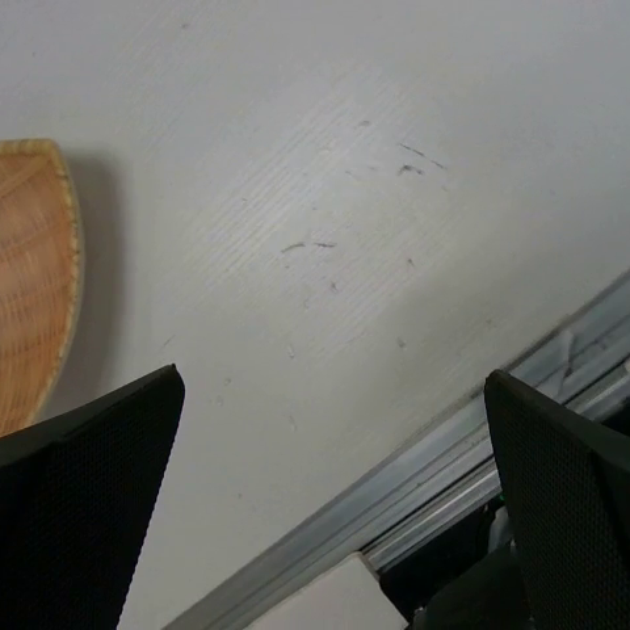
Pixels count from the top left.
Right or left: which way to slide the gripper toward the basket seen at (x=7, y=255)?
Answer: left
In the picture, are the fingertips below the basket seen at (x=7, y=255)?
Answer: yes
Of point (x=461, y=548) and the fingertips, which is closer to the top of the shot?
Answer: the fingertips
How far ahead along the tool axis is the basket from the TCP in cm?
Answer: ~17.9cm
